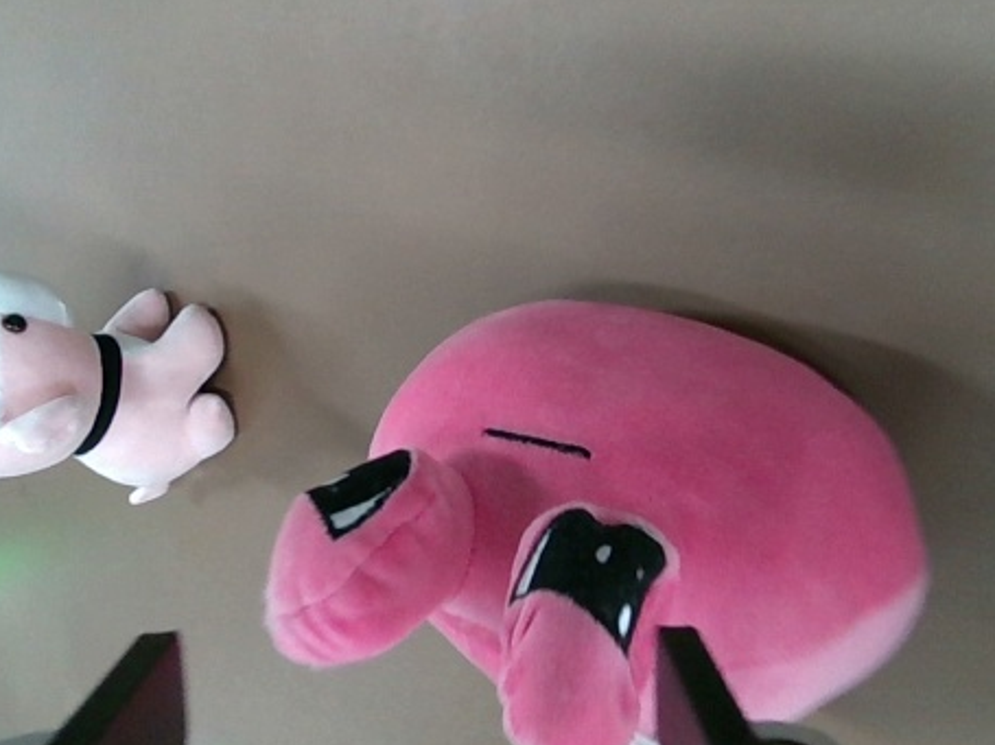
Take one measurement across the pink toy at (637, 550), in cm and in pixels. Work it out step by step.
True size ≈ 16.4 cm
Edge pixels: (374, 435), (883, 658)
Size in pixels = √((883 - 374)² + (658 - 435)²) = 556 px
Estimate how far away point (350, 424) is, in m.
0.48
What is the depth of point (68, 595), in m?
0.76
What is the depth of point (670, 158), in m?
0.33
